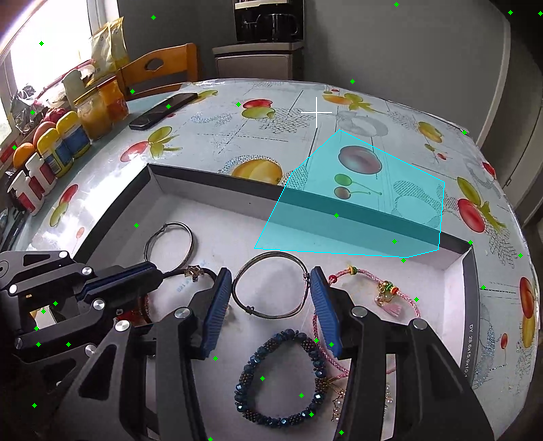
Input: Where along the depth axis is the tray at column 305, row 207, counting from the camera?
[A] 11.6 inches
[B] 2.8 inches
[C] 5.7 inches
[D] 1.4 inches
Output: [C] 5.7 inches
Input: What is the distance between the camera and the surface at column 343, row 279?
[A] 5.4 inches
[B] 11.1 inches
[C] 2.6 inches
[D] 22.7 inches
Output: [A] 5.4 inches
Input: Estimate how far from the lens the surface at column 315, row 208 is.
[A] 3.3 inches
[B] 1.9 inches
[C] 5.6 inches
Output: [C] 5.6 inches
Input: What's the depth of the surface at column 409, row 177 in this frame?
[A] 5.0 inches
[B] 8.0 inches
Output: [B] 8.0 inches
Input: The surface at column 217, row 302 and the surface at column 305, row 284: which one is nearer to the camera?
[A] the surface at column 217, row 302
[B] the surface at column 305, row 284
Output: [A] the surface at column 217, row 302
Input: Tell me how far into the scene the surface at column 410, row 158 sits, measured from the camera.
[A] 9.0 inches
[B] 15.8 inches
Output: [A] 9.0 inches
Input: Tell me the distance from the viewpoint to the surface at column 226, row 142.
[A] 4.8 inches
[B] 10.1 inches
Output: [B] 10.1 inches
